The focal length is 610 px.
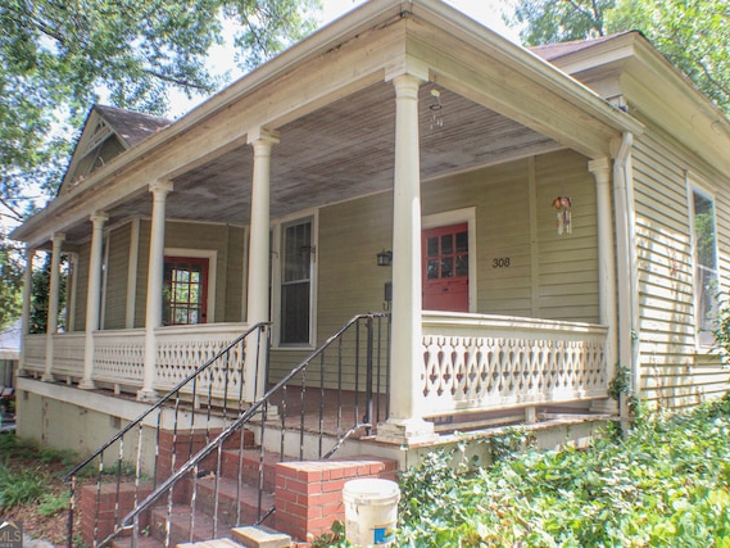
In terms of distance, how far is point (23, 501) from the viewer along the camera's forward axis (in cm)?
706

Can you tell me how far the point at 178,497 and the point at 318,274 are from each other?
5.10 m

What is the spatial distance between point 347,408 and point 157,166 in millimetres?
3883

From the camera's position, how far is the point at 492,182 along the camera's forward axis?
7.39 metres

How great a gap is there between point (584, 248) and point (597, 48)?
2109 mm

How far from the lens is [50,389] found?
33.8 ft

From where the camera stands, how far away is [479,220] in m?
7.49

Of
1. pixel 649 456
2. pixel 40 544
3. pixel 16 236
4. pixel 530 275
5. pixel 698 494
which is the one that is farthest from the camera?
pixel 16 236

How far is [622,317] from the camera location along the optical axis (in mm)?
6172

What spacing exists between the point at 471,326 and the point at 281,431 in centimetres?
166

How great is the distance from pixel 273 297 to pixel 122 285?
3364 millimetres

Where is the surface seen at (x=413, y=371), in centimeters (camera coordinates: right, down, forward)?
(32, 65, 405)

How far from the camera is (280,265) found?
10.2 m

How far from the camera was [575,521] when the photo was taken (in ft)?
10.6

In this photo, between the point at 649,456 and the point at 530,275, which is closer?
the point at 649,456

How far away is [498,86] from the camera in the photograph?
5139mm

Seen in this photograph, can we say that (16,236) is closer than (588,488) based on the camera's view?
No

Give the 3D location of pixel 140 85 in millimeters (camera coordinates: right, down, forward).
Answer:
(-6916, -5809, 18600)

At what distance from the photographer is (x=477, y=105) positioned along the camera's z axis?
18.4 ft

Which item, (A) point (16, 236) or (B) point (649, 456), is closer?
(B) point (649, 456)

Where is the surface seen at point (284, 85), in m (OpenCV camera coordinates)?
(-0.72, -1.67, 5.39)

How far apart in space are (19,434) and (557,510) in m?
11.9

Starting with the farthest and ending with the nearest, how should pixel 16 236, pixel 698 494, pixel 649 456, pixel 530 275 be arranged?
pixel 16 236
pixel 530 275
pixel 649 456
pixel 698 494
